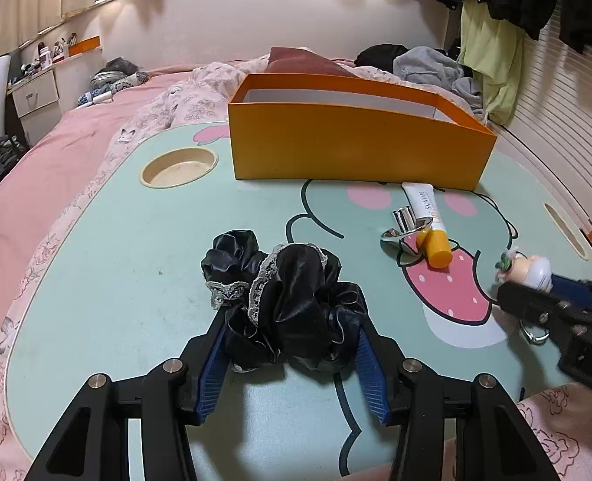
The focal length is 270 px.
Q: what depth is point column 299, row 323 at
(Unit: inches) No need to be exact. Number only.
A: 4
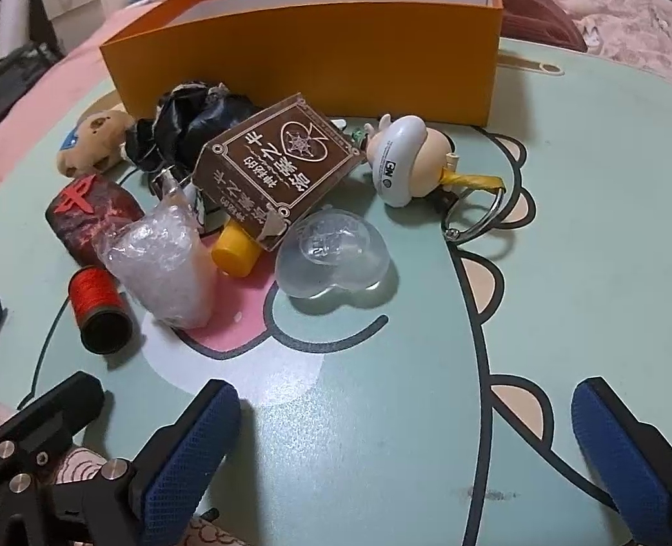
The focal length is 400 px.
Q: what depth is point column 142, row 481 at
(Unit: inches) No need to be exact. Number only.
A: 3
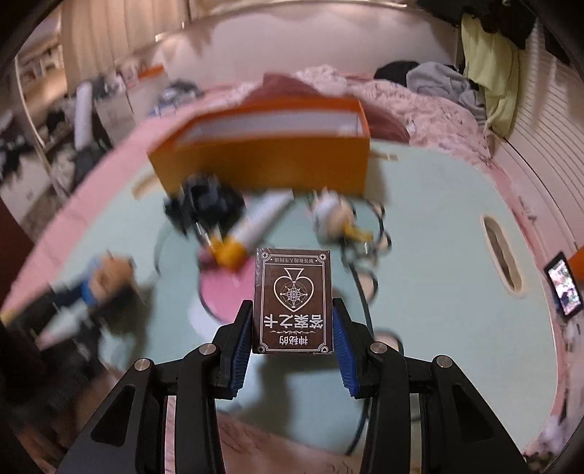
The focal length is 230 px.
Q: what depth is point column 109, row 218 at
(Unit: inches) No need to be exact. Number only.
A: 10
